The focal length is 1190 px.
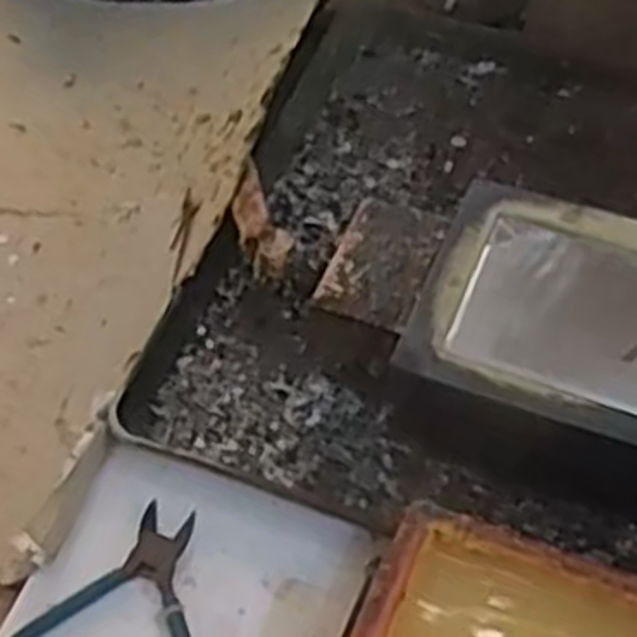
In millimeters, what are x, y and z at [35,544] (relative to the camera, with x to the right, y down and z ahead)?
(-148, 118, 621)

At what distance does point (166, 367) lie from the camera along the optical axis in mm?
703

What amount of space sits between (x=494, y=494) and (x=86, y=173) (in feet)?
1.21

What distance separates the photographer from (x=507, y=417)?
0.66 meters

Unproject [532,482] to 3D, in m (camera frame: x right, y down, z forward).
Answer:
(0.117, 0.089, 0.651)

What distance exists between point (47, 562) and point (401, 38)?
1.522ft

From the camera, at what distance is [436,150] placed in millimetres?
807

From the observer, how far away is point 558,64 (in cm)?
85.9

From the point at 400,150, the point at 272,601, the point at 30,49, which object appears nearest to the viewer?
the point at 272,601

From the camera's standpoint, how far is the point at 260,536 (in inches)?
24.94

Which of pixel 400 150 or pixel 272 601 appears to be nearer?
pixel 272 601

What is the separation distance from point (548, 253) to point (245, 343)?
0.19 m

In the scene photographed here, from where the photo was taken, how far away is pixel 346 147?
0.81 metres

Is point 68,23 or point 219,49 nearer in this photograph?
point 219,49

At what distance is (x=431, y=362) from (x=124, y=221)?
27.0 cm

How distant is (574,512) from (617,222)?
159mm

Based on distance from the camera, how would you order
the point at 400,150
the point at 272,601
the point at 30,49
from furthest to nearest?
the point at 30,49
the point at 400,150
the point at 272,601

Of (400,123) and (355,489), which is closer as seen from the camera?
(355,489)

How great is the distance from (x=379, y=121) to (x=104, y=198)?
0.645 feet

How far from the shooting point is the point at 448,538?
1.858 feet

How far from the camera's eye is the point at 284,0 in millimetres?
841

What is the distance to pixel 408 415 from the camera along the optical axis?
675mm

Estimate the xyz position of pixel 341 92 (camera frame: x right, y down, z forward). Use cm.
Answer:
(1.6, -16.0, 84.4)
